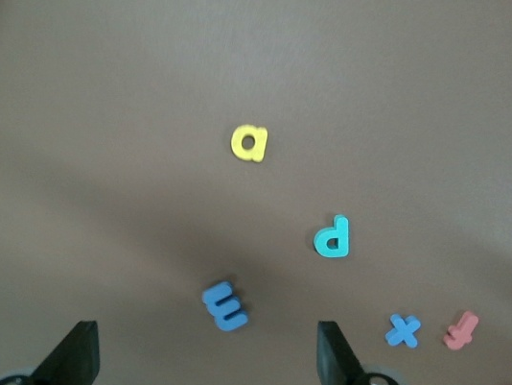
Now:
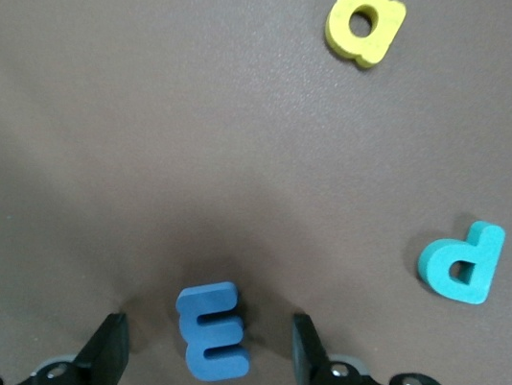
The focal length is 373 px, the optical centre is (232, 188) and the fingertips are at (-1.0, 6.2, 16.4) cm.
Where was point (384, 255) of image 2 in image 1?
[296, 245]
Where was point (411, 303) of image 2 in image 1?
[316, 264]
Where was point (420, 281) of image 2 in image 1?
[316, 252]
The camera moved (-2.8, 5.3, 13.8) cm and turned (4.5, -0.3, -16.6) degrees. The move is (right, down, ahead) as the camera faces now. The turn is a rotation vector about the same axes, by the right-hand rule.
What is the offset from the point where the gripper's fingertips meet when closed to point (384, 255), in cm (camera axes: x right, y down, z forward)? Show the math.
Match in image 1: (296, 245)
Lens distortion: small
Corrected for the turn = (296, 245) rotated by (-4.5, 0.3, 16.6) degrees = (276, 292)
Shift in x = 276 - 384 = -108 px
Pixels from centre = 276 - 232 = 44 px
Depth = (focal length * move right - pixels from centre * move ahead) / shift = (373 * (-2.8) - 44 * 13.8) / (-108) = (-1044.4 - 607.2) / (-108) = -1651.6 / (-108) = 15.3 cm
Right of the camera = (x - centre x) * depth / focal length = (384 - 232) * 15.3 / 373 = 6.2 cm
Down from the camera = (y - centre y) * depth / focal length = (255 - 188) * 15.3 / 373 = 2.7 cm
Offset = (right, down, depth) - fingertips = (6.2, 2.7, 15.3) - (-1.0, 6.2, 16.4) = (7.2, -3.5, -1.1) cm
Between the fingers? no
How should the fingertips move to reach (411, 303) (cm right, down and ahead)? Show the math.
Match in image 1: (316, 264)
Lens distortion: small
Corrected for the turn = (316, 264) rotated by (-4.5, 0.3, 16.6) degrees = (290, 317)
Shift in x = 290 - 411 = -121 px
Pixels from centre = 290 - 232 = 58 px
Depth = (focal length * move right - pixels from centre * move ahead) / shift = (373 * (-2.8) - 58 * 13.8) / (-121) = (-1044.4 - 800.4) / (-121) = -1844.8 / (-121) = 15.2 cm
Right of the camera = (x - centre x) * depth / focal length = (411 - 232) * 15.2 / 373 = 7.3 cm
Down from the camera = (y - centre y) * depth / focal length = (303 - 188) * 15.2 / 373 = 4.7 cm
Offset = (right, down, depth) - fingertips = (7.3, 4.7, 15.2) - (-1.0, 6.2, 16.4) = (8.3, -1.5, -1.2) cm
Between the fingers? no
